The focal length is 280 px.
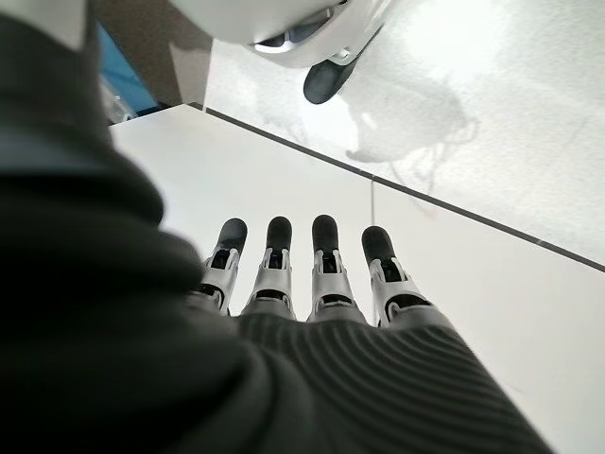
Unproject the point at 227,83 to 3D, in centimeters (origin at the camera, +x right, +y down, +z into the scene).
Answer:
(-10.3, -29.8, 58.0)

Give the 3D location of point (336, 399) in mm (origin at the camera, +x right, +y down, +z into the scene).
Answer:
(11, 32, 53)

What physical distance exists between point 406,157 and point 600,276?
1.381 feet

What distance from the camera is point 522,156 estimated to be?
0.516 m

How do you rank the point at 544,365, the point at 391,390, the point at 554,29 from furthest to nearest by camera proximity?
the point at 554,29 > the point at 544,365 > the point at 391,390

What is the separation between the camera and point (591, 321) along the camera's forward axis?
1.278 feet

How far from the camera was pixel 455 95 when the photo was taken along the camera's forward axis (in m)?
0.499

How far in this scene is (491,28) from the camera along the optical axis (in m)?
0.440

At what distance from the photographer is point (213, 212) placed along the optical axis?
343mm

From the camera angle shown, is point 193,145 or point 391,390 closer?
point 391,390

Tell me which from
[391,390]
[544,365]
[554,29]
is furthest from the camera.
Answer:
[554,29]

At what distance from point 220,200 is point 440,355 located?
0.328 metres

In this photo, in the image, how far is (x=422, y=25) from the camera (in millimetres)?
462

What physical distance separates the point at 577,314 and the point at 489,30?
1.465 ft

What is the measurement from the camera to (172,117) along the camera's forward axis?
20.24 inches

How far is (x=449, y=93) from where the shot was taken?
1.637 ft

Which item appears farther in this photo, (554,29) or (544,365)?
(554,29)

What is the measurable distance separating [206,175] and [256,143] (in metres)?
0.171

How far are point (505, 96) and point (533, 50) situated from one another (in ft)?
0.239

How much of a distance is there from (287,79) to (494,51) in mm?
346

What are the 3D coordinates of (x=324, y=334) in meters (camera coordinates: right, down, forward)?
(0.011, 0.025, 0.067)

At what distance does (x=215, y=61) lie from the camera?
567mm
